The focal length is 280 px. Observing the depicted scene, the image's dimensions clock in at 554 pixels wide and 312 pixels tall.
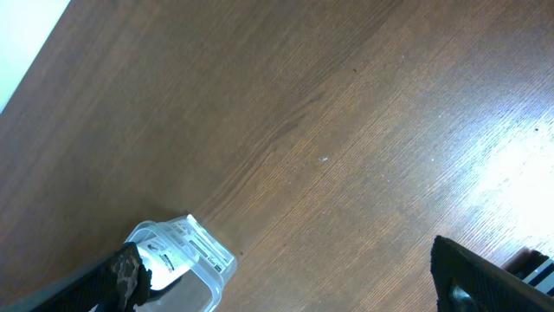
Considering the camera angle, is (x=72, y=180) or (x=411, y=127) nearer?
(x=411, y=127)

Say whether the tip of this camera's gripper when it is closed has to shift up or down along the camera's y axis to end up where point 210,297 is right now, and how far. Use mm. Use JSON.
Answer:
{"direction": "down", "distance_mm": 139}

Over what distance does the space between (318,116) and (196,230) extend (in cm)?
23.2

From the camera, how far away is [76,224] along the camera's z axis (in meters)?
0.473

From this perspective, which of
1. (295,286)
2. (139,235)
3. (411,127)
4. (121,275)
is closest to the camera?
(121,275)

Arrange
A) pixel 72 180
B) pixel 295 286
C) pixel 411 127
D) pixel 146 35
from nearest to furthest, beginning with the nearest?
pixel 411 127
pixel 295 286
pixel 146 35
pixel 72 180

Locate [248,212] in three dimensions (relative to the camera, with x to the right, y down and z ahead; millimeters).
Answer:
(-38, 84, 407)

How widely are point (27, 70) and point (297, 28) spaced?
0.474 metres

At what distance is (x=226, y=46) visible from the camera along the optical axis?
0.407 m

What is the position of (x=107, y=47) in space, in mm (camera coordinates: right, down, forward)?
(-269, -174, 450)

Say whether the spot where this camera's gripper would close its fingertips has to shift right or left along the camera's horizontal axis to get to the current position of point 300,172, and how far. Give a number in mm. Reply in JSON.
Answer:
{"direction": "right", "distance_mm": 37}

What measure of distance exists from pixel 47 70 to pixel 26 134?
0.120m

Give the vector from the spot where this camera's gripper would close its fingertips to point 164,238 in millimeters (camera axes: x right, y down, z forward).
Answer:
(-128, 63, 233)

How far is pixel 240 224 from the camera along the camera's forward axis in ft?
1.346

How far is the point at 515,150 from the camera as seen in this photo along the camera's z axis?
334mm

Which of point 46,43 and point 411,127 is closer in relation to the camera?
point 411,127

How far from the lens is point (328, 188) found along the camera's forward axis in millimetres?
382

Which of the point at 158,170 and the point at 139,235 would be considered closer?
the point at 139,235

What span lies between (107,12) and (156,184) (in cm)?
28.7

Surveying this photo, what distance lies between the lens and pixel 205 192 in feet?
1.378

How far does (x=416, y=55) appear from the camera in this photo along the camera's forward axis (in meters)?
0.354

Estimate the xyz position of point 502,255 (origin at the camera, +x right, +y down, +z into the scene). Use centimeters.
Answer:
(27.9, 12.3, 34.1)

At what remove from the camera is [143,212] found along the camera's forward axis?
1.458 feet

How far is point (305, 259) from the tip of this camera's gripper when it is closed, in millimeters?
320

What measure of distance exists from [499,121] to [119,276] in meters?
0.415

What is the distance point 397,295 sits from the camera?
368mm

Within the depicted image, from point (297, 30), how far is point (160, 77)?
0.715 ft
